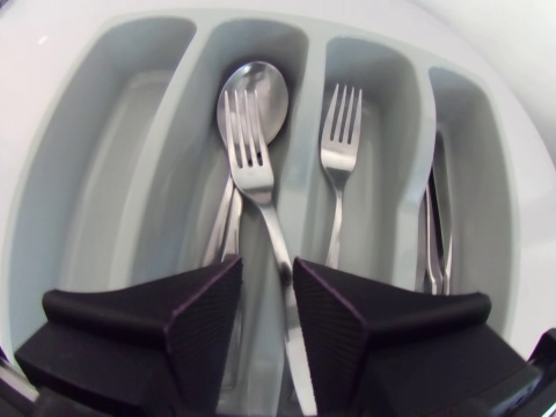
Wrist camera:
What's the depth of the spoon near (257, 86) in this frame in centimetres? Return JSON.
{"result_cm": 14.7}

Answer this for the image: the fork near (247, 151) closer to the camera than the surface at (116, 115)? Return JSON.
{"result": true}

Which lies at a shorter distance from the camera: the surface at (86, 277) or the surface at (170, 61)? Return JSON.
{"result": "surface at (86, 277)"}

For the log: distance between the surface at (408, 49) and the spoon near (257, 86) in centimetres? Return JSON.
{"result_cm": 9.9}

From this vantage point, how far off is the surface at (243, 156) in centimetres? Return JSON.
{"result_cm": 13.9}

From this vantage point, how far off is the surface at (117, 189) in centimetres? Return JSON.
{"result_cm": 15.0}

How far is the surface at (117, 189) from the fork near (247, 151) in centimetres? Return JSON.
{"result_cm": 9.1}

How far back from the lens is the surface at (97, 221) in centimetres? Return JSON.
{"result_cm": 14.3}

